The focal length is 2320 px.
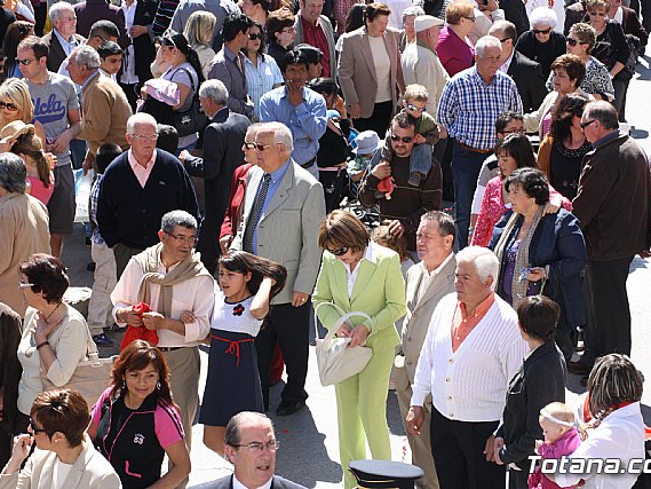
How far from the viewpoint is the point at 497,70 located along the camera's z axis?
1934 cm

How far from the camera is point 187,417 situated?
44.9ft

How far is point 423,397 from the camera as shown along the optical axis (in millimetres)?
12501

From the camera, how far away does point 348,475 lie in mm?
13361

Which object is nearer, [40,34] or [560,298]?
[560,298]

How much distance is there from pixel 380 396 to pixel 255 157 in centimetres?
247

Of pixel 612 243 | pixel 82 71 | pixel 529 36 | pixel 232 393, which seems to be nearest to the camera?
pixel 232 393

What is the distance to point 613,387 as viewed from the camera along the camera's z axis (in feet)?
35.4

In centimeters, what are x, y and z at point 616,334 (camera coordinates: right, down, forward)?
(201, 63, 1607)

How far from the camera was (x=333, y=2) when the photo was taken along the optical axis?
28206 mm

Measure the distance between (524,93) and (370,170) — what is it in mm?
5145

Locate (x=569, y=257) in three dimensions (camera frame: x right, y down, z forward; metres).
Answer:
(1.48, 0.08, 14.11)

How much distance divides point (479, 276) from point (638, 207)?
3.92 metres

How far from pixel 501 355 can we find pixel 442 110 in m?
7.65

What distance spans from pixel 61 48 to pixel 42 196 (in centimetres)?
559

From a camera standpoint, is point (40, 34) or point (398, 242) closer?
point (398, 242)

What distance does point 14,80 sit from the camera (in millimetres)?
18318

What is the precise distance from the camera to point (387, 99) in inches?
920

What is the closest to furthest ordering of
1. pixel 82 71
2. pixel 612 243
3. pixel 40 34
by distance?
pixel 612 243 < pixel 82 71 < pixel 40 34

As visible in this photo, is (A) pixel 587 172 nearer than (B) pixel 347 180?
Yes

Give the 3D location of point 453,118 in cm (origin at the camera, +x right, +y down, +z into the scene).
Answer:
(106, -104, 1924)

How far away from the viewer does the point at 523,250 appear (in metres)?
14.1

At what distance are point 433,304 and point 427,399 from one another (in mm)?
776
